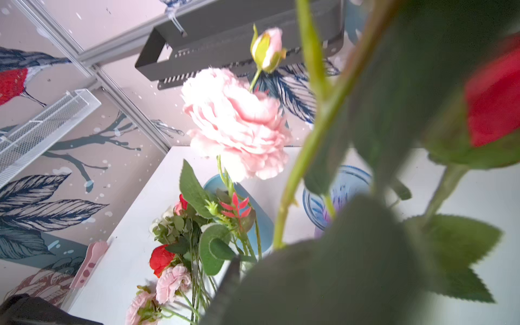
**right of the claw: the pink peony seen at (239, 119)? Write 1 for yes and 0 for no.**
0

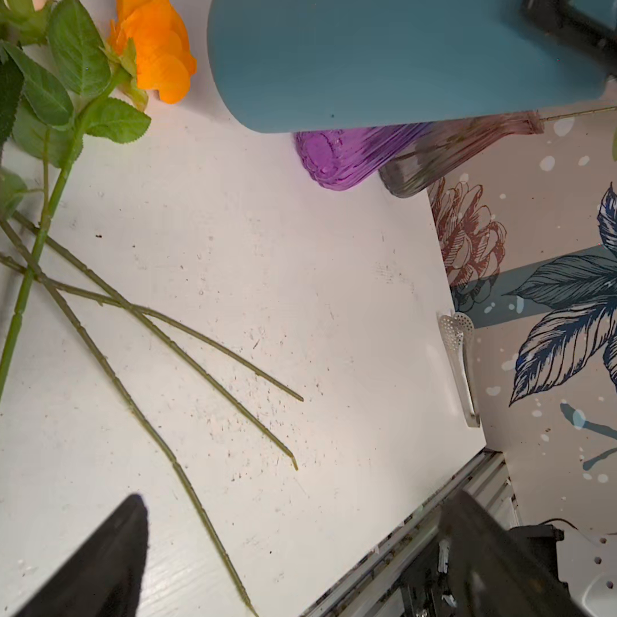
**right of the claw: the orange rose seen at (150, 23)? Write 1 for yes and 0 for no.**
0

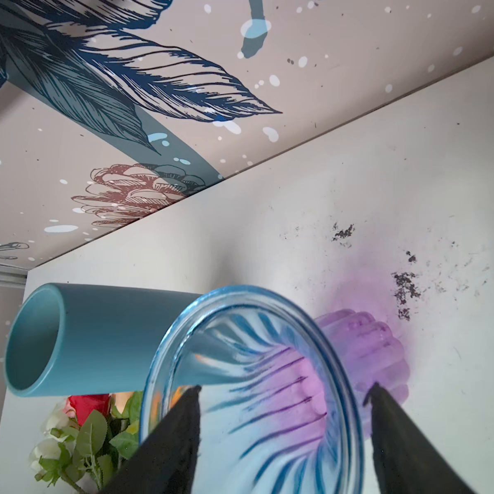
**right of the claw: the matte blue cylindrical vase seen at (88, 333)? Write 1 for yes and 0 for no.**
0

